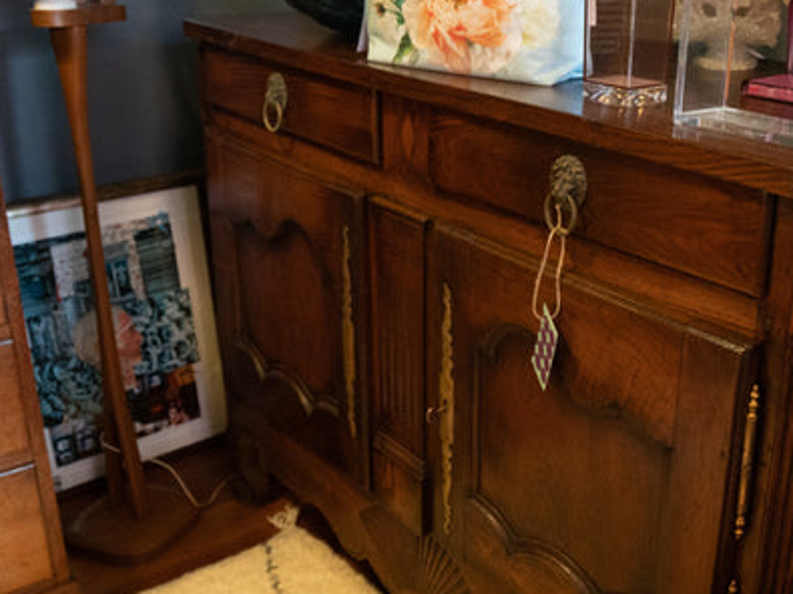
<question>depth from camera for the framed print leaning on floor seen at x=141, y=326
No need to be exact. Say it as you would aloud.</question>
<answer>seven feet</answer>
